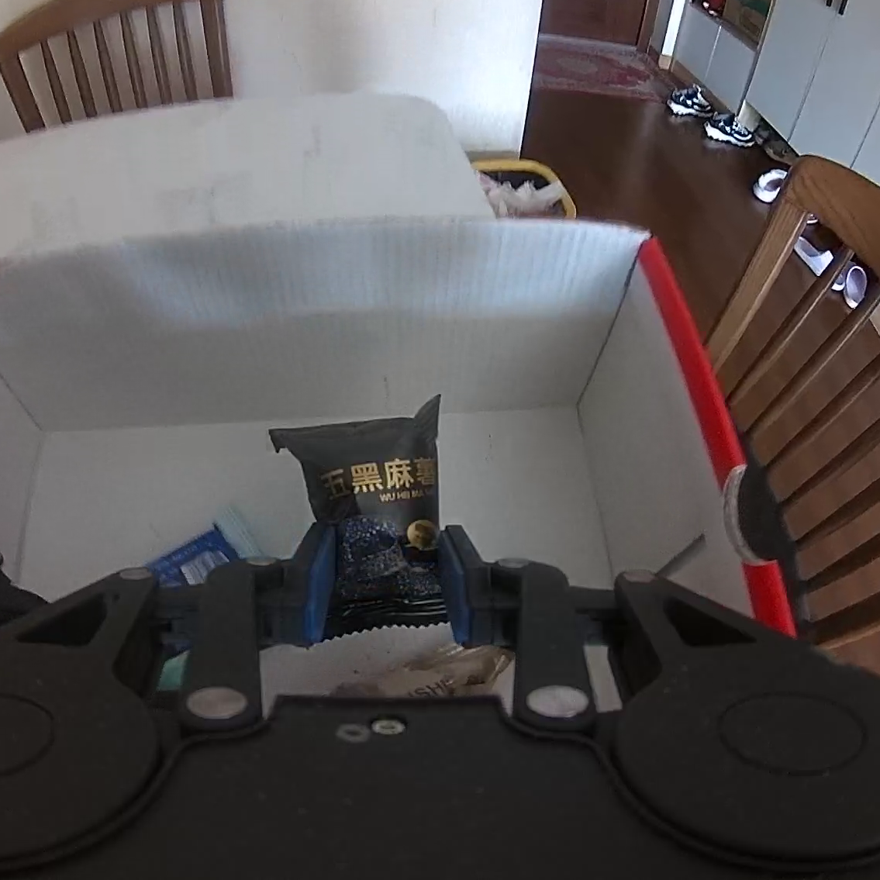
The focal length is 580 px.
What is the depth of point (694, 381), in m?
0.158
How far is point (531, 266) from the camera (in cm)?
19.9
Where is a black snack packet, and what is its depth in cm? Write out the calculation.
Pixel: (370, 475)
Endpoints: (355, 422), (396, 623)
Size in pixels = sqrt((396 - 355)^2 + (623 - 422)^2) = 205 px
Real size ≈ 5.6 cm
Depth = focal length * real size / size in pixels = 580 * 5.6 / 205 = 15.8 cm
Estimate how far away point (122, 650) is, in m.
0.066
